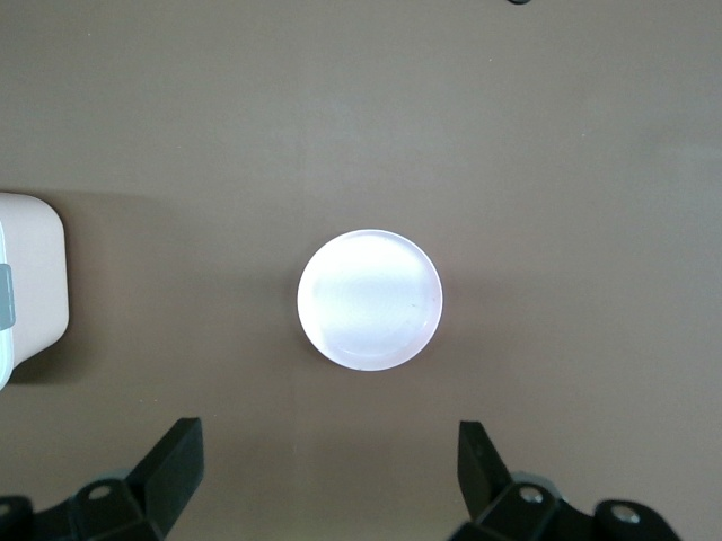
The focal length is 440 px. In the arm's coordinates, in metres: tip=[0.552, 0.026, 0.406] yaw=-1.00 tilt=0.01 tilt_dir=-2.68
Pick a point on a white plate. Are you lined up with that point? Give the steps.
White plate: pixel (369, 287)
Where the gripper would land: (352, 278)
Gap right in the picture ≈ 0.021 m
Gap up in the picture ≈ -0.014 m
Picture right, in the arm's axes = (cos(yaw), sin(yaw)) = (cos(-1.00), sin(-1.00)) = (0.540, -0.841)
Picture up, in the arm's axes = (-sin(yaw), cos(yaw)) = (0.841, 0.540)
Move = gap right · picture right + gap up · picture up = 0.021 · (0.540, -0.841) + (-0.014) · (0.841, 0.540) = (0.000, -0.025) m
Goal = tip + move = (0.552, 0.026) + (0.000, -0.025) = (0.552, 0.001) m
Distance to move = √(0.000² + (-0.025)²) = 0.025 m
Lined up (within 0.02 m)? 0.025 ≥ 0.02, so no
